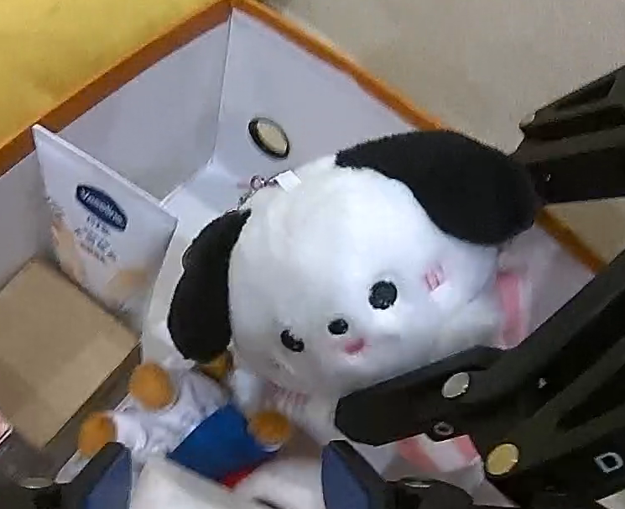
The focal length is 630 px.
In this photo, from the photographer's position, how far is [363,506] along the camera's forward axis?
10.6 centimetres

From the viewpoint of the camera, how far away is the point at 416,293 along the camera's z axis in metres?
0.152

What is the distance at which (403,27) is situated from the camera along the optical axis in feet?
1.188

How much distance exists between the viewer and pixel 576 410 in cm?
10.9

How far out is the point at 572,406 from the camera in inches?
4.29

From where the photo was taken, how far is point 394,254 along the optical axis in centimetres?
15.1

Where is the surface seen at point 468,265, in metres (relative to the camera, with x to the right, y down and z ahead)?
(0.039, 0.002, 0.154)

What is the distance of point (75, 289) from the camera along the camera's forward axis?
22.9 centimetres

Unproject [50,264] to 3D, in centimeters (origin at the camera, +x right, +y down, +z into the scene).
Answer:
(-10.4, 0.3, 23.4)

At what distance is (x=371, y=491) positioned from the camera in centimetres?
10.7

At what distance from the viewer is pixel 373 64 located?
38.2 centimetres

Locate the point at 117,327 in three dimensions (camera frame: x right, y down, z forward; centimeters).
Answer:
(-7.1, 2.7, 22.2)
